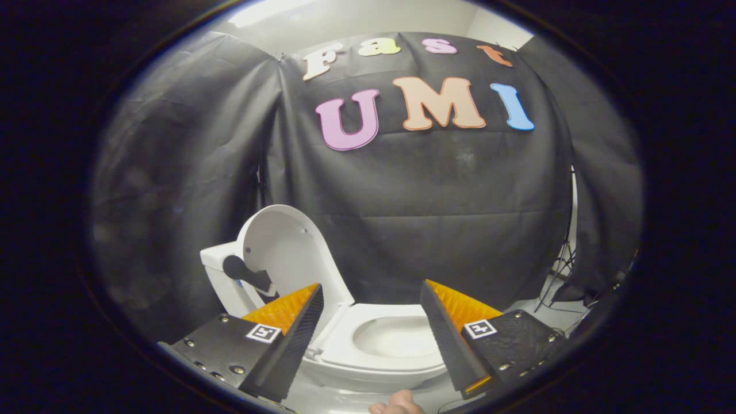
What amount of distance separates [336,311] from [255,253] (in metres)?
0.350

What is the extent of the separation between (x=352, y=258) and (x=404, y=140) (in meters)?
0.635

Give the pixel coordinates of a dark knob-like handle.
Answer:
(244, 275)

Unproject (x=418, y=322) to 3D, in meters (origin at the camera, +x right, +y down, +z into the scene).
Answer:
(0.136, 0.368, 0.459)

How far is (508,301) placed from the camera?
0.632 m

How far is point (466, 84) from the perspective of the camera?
0.573m

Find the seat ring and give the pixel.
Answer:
[351,334]

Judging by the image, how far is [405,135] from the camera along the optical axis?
27.83 inches

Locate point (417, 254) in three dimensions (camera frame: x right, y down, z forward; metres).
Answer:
(0.184, 0.188, 0.742)

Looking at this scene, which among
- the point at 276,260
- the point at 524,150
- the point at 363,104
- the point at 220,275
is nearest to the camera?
the point at 220,275

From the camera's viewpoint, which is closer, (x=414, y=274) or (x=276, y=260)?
(x=276, y=260)

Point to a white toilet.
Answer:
(368, 368)

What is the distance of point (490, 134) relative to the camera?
60.5cm

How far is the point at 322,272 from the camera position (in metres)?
0.601

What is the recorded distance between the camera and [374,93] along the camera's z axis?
69.3cm

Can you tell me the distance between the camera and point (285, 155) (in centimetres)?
83.2

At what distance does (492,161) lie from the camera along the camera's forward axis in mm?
620

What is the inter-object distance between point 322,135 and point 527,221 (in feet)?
3.373

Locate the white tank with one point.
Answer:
(217,259)

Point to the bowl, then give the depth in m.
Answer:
(394, 340), 0.449 m

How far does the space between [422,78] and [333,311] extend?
1.134 metres

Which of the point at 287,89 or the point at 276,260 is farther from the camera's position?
the point at 287,89
